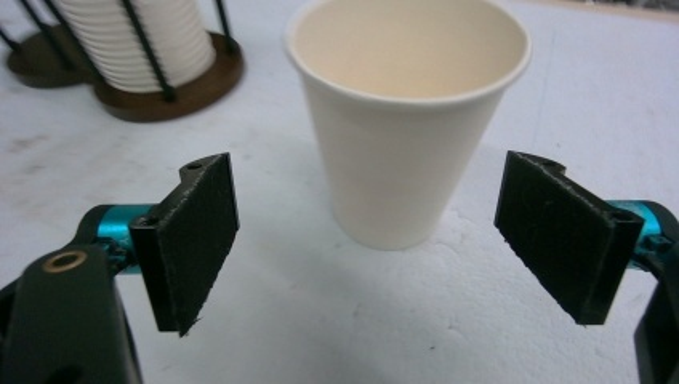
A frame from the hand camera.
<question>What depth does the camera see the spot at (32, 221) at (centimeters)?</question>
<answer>18 centimeters.</answer>
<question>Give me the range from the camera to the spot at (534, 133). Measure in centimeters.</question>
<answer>20 centimeters.</answer>
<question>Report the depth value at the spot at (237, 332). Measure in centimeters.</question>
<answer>14 centimeters.</answer>
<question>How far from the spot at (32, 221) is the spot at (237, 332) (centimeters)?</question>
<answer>13 centimeters.</answer>
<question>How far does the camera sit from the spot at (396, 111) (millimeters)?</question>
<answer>89 millimeters.</answer>
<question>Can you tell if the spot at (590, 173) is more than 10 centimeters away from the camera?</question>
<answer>Yes.</answer>
